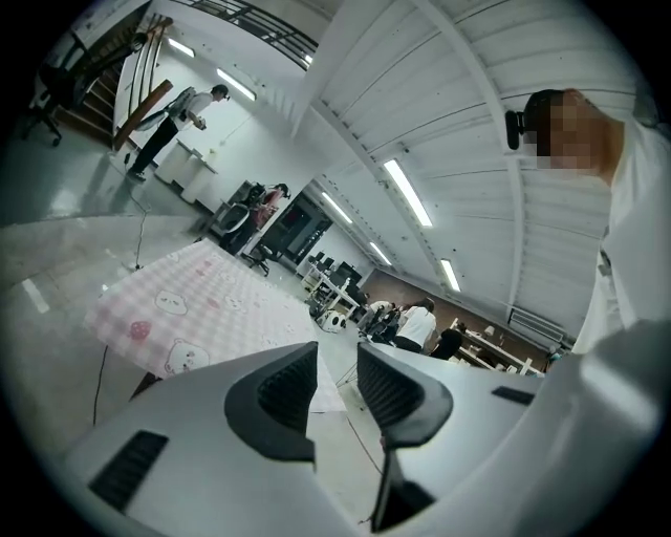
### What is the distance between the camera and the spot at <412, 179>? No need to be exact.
219 cm

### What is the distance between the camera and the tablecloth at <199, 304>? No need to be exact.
34 cm

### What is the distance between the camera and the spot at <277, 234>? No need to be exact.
338 cm

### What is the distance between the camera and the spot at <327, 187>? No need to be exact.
395 cm

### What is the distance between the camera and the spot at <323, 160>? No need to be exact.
329 cm

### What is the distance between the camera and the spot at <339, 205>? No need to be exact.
407 cm

